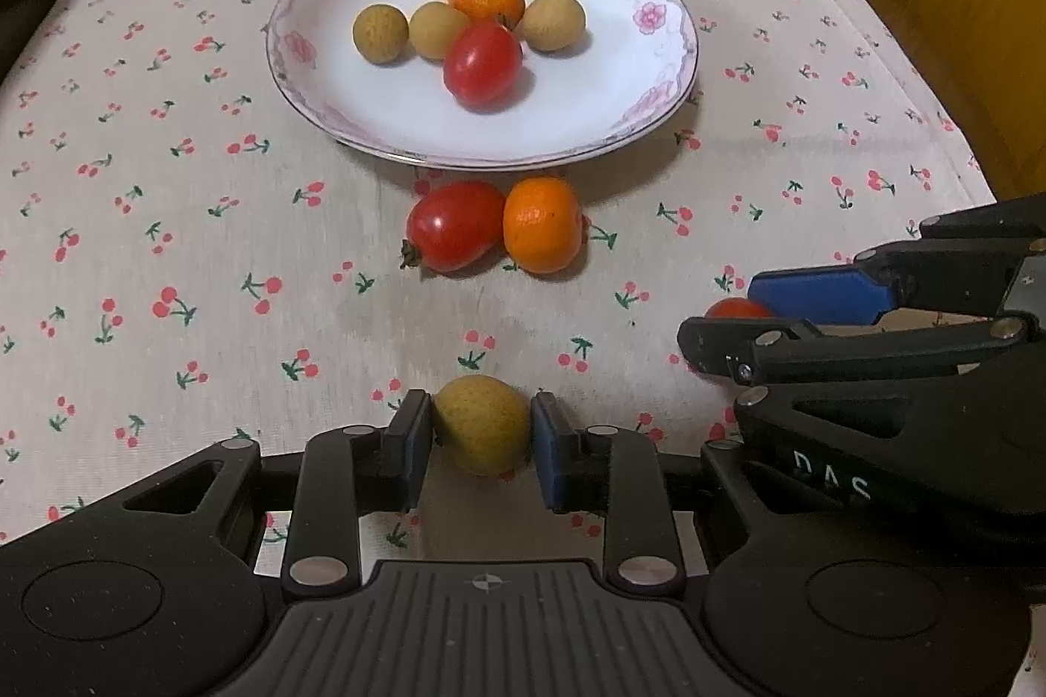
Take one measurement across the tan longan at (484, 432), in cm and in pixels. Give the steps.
Real size ≈ 2.8 cm
Edges: (479, 374), (488, 476)
Size in pixels = sqrt((488 - 479)^2 + (476 - 374)^2) = 102 px
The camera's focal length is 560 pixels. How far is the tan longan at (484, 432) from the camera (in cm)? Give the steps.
Depth = focal length * real size / size in pixels = 560 * 2.8 / 102 = 15.4 cm
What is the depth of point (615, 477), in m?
0.09
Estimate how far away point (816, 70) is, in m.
0.26
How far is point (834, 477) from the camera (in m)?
0.07
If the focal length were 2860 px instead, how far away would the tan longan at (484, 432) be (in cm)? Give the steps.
Depth = focal length * real size / size in pixels = 2860 * 2.8 / 102 = 78.5 cm
